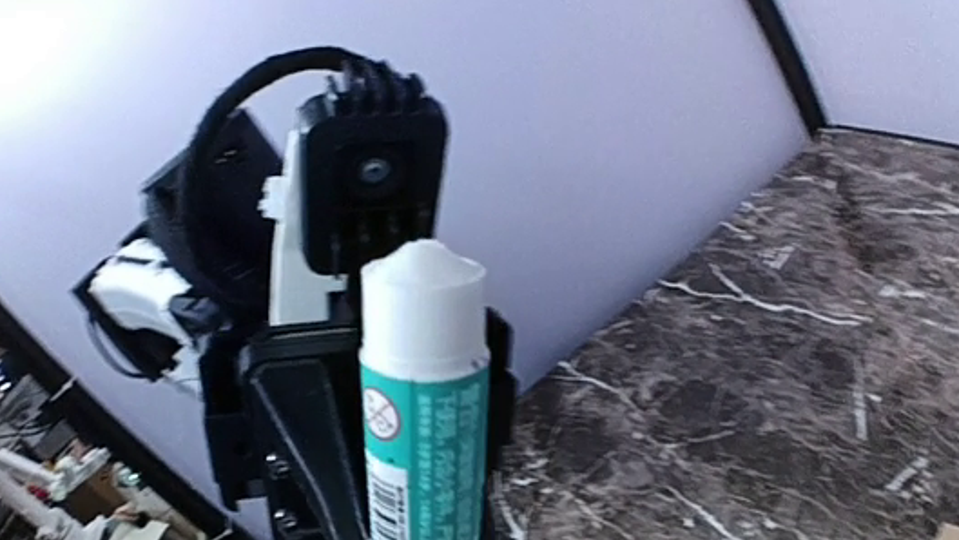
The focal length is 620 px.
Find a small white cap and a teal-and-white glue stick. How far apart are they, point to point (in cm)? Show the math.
Small white cap: pixel (425, 294), depth ≈ 10.1 cm
Teal-and-white glue stick: pixel (425, 357), depth ≈ 10.2 cm
Gap across the image ≈ 1.0 cm
Depth gap = 10.2 - 10.1 = 0.1 cm
Distance = sqrt(gap across the image^2 + depth gap^2) = sqrt(1.0^2 + 0.1^2) = 1.0 cm
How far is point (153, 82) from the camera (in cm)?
59.3
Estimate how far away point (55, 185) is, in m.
0.603
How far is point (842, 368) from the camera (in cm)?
44.7
